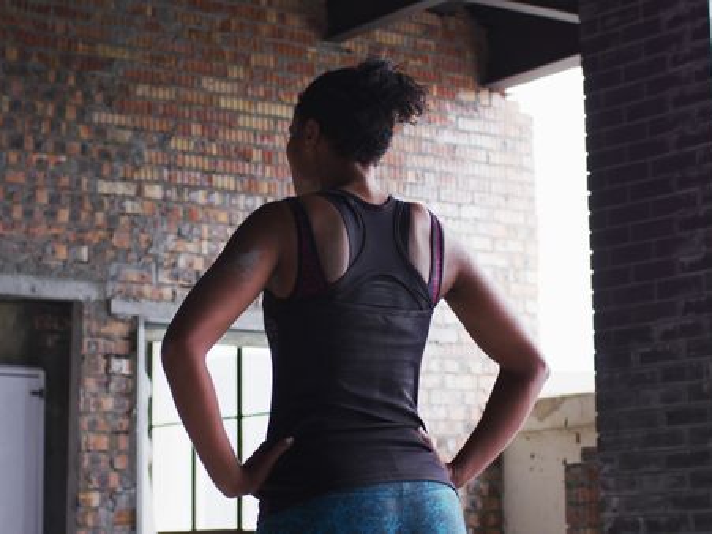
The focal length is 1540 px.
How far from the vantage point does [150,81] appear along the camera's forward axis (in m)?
8.59

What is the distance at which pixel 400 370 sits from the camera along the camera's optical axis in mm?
2336

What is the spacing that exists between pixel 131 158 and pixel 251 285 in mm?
6267

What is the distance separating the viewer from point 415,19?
977cm

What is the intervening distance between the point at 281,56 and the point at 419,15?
3.73ft

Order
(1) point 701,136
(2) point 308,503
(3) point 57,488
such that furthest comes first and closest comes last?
(3) point 57,488
(1) point 701,136
(2) point 308,503

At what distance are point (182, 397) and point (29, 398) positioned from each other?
5.95 meters

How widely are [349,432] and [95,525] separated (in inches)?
237

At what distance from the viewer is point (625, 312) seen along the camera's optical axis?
5.77 meters

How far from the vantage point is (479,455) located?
2.68m

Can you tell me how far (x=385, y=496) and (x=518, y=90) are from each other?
8126 millimetres

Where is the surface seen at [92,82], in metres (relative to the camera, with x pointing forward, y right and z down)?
(8.38, -1.44, -1.01)

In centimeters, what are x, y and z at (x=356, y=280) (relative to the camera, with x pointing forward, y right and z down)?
(233, 0, 2)

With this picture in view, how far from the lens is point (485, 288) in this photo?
263cm

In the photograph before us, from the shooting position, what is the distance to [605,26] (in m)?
5.98

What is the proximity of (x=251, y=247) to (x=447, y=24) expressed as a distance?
779 centimetres

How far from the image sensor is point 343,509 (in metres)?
2.22

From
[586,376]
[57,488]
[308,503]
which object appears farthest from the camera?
[586,376]

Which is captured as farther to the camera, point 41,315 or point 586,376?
point 586,376

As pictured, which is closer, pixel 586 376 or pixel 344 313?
pixel 344 313

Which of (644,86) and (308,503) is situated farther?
(644,86)

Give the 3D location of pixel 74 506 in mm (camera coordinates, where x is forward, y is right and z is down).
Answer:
(7998, -1468, 1249)

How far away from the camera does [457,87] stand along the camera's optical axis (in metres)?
9.86
